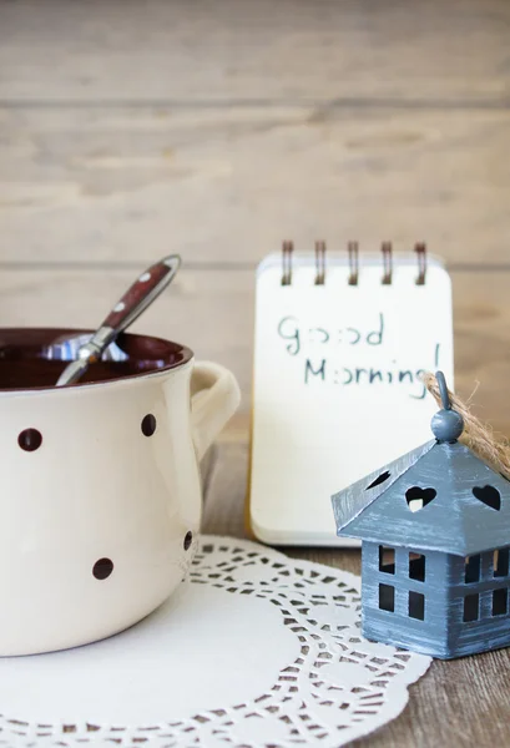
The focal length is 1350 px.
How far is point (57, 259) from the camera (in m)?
0.669
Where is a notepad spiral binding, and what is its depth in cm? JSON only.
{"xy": [352, 263], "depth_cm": 51.9}
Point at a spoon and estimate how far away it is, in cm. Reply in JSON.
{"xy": [122, 316], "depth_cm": 48.5}
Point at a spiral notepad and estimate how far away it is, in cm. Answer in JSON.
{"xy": [338, 377], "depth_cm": 51.1}
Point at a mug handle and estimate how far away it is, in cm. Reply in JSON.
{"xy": [211, 403], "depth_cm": 46.9}
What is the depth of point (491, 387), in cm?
67.5
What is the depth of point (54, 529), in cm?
40.0
